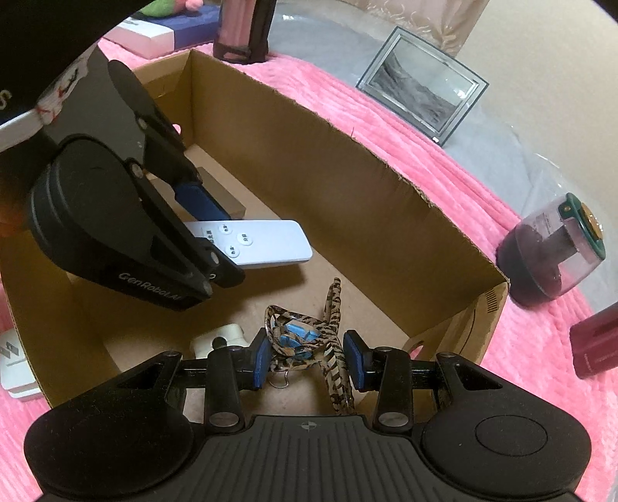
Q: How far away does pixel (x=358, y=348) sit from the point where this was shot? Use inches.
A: 4 inches
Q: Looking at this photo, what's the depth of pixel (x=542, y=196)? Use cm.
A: 54 centimetres
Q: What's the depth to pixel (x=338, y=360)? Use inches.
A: 5 inches
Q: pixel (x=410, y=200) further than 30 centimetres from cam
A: No
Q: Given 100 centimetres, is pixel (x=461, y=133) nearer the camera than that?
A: Yes
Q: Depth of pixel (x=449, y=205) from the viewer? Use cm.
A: 37 centimetres
